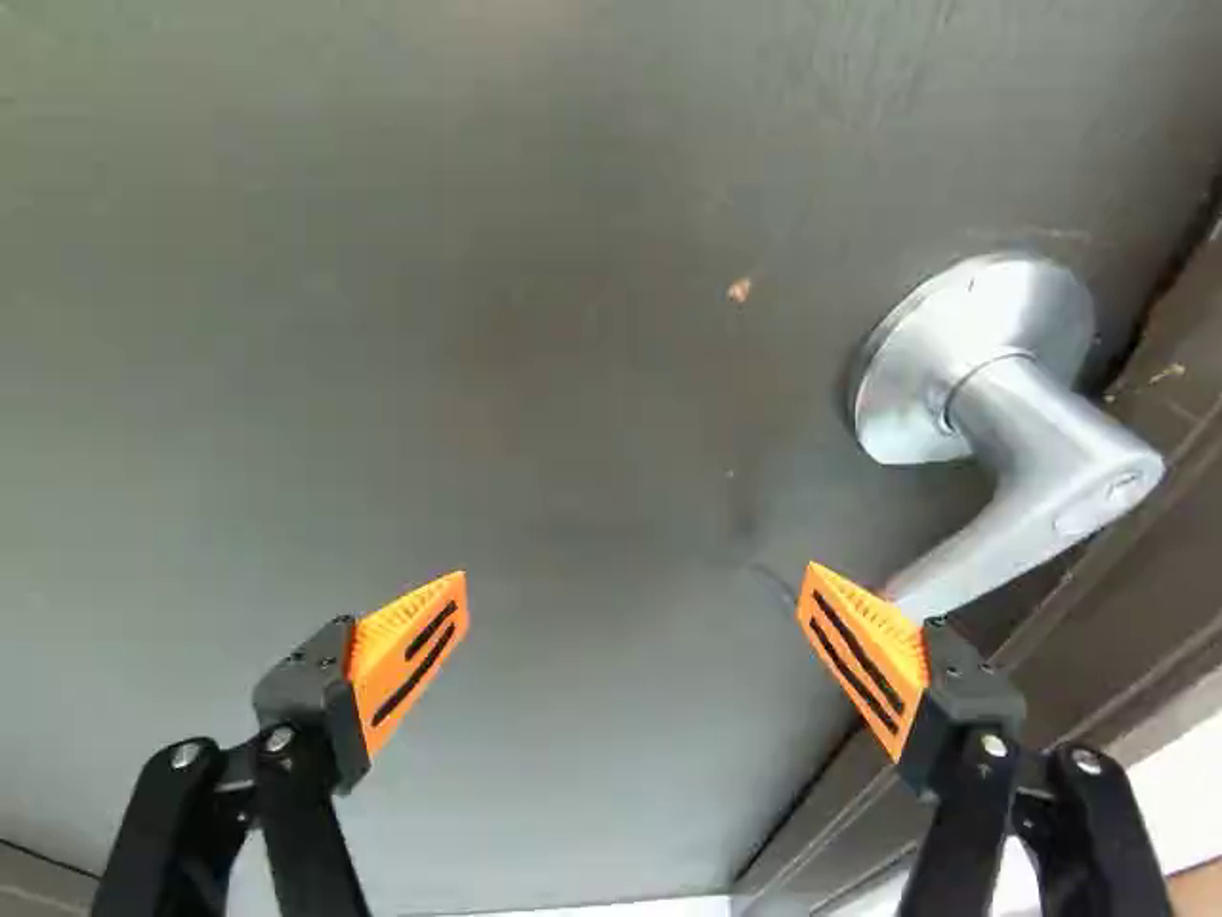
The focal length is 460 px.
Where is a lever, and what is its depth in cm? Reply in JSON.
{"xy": [1041, 467], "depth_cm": 12.5}
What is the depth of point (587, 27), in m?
0.109
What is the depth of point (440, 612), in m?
0.162
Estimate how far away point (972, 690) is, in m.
0.115
